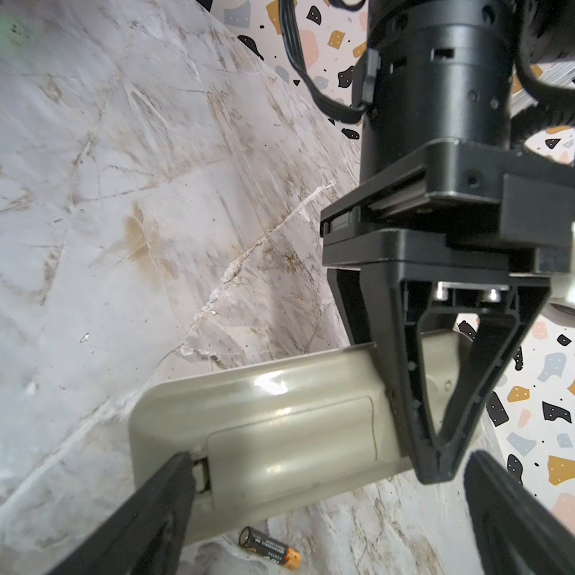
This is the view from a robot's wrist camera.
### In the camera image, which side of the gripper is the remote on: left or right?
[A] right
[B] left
B

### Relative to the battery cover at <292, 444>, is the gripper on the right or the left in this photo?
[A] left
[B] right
B

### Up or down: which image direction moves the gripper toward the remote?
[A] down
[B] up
B

